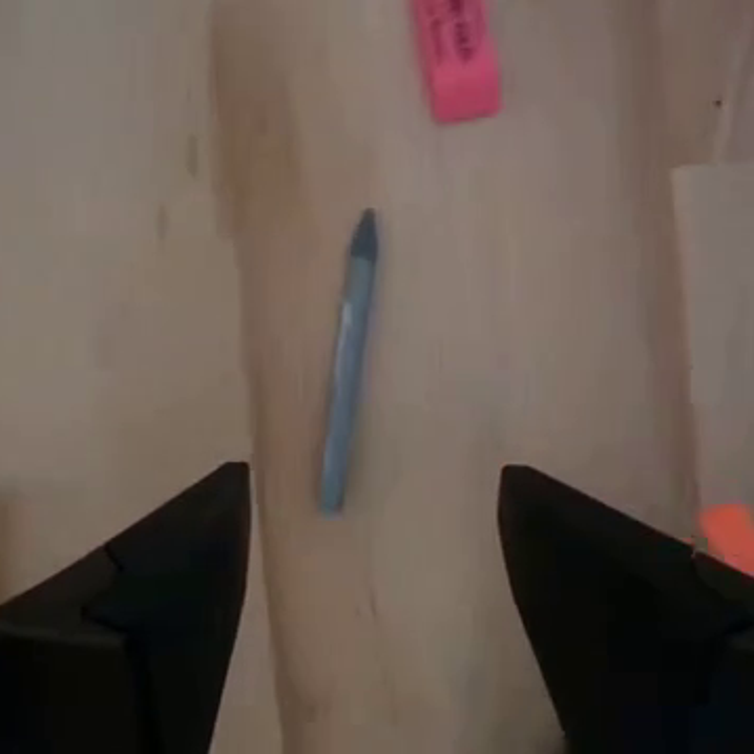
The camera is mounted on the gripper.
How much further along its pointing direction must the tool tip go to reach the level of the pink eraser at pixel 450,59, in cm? Close to 13.2 cm.
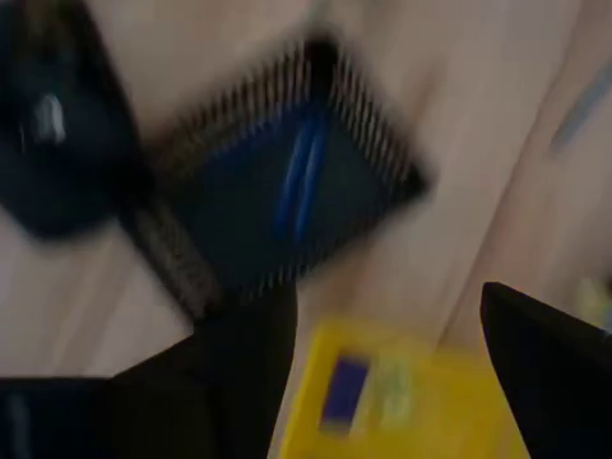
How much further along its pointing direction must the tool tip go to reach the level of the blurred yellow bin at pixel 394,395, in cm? Close to 12.7 cm.
